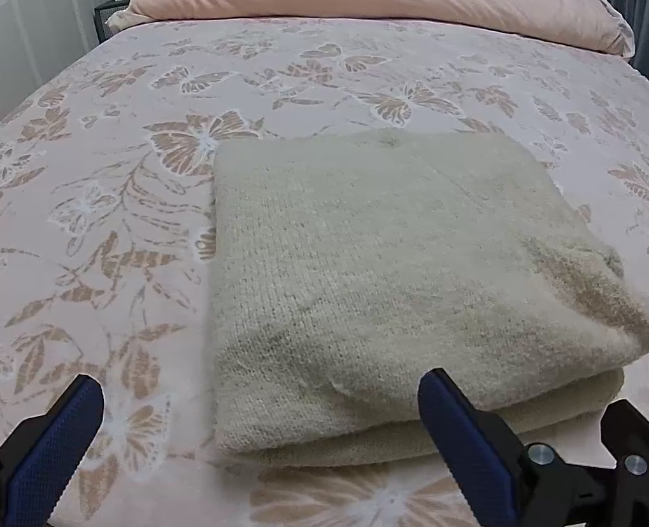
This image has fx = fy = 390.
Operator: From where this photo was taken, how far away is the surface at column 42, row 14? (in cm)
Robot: 102.5 centimetres
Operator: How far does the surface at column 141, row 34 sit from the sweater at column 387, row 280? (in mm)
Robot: 908 millimetres
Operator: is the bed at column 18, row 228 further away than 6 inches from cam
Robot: yes
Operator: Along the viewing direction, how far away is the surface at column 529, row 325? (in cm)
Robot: 16.7 centimetres
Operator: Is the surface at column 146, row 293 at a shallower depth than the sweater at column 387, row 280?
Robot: no
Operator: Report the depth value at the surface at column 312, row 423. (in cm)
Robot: 15.3 centimetres
